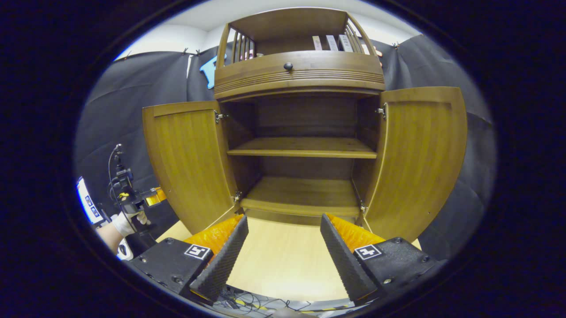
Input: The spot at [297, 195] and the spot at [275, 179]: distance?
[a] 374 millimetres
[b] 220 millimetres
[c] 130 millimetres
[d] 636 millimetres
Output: b
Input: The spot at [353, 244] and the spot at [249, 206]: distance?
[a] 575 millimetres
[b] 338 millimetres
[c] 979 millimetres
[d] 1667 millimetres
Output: a
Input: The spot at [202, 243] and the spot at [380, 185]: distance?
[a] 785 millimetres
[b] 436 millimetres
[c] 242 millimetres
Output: b
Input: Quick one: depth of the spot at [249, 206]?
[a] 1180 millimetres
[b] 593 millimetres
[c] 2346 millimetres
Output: b
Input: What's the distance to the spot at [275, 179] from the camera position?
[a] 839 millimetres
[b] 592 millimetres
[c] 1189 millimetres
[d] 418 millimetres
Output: a
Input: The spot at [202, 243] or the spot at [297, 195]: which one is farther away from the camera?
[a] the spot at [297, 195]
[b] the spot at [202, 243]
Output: a
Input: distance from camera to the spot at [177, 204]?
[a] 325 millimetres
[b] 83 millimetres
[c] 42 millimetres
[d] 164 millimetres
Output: a
